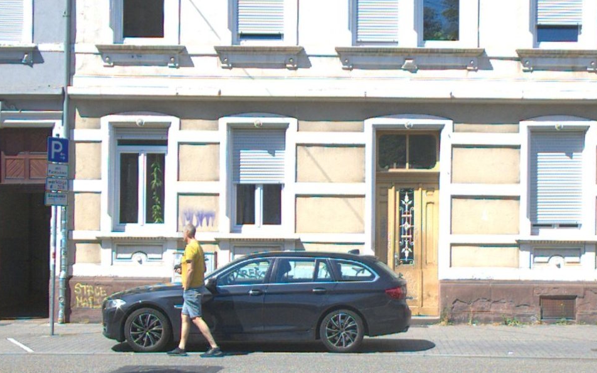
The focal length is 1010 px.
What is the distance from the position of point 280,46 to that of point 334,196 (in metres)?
3.10

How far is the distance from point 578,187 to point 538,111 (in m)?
1.67

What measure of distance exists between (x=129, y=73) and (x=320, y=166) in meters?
4.21

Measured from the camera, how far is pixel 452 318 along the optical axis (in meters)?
19.8

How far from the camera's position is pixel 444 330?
60.2 ft

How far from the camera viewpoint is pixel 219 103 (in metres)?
20.5

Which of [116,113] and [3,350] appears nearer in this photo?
[3,350]

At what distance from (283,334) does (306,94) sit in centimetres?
630

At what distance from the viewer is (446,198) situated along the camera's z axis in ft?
66.0

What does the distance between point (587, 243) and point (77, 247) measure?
33.5ft

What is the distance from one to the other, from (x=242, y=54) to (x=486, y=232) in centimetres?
594

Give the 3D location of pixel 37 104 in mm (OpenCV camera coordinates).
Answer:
(-5189, -1549, 20750)

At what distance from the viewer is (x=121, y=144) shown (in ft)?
77.5

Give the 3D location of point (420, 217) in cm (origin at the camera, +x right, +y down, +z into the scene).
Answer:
(248, 61, 2040)

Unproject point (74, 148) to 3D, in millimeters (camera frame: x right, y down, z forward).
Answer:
(-4462, -705, 20640)

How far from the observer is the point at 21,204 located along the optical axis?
25812 mm

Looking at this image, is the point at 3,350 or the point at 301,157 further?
the point at 301,157

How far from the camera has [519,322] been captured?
19.6 m

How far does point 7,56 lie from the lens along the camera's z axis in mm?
20806

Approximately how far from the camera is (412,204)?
20474 millimetres
